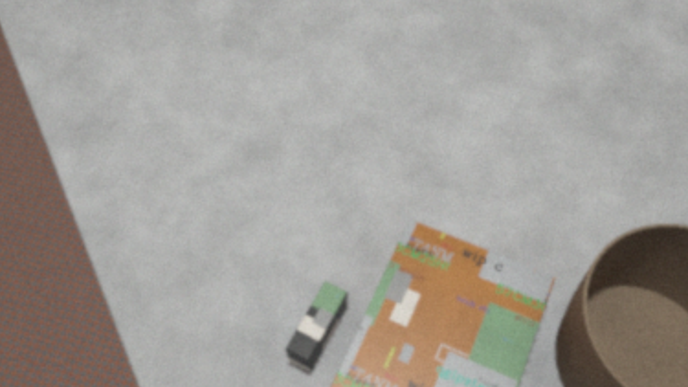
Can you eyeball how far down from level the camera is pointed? 61°
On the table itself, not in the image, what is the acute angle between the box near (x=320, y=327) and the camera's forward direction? 30°
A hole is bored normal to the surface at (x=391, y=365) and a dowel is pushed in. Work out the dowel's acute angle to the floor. 90°
